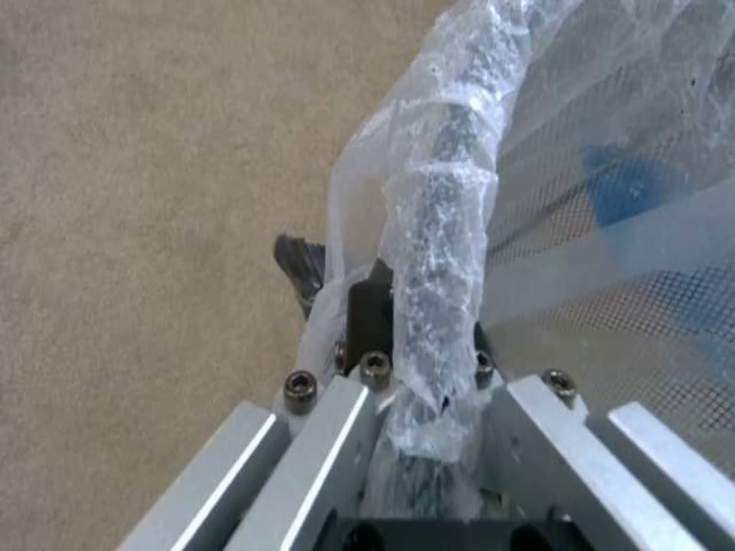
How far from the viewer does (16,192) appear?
1.388 ft

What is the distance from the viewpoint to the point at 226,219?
498 millimetres

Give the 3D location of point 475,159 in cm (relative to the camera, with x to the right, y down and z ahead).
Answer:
(2.7, -2.2, 9.3)

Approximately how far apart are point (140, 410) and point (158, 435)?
0.03 meters

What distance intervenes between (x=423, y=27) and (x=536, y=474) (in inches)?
33.27

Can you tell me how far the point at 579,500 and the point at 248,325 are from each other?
1.417ft

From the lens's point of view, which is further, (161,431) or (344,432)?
(161,431)

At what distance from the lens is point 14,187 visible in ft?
1.40

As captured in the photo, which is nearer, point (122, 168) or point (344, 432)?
point (344, 432)

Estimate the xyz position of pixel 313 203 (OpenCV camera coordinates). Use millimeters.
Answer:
(-81, -84, 552)

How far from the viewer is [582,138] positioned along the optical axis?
18.3cm

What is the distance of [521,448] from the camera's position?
8.1 cm

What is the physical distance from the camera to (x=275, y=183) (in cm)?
54.3

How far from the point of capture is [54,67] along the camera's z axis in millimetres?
504

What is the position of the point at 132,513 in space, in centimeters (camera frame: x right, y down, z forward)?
(-22.6, 16.9, 35.2)

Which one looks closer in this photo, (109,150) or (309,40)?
(109,150)

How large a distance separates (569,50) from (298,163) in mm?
469

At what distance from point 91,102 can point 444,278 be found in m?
0.60

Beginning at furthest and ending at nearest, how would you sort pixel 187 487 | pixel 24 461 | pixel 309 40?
pixel 309 40 → pixel 24 461 → pixel 187 487

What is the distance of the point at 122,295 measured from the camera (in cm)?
41.7

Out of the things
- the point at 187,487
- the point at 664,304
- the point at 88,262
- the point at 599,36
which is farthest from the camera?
the point at 88,262

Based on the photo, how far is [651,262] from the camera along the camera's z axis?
0.21m

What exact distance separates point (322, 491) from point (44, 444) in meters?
0.41
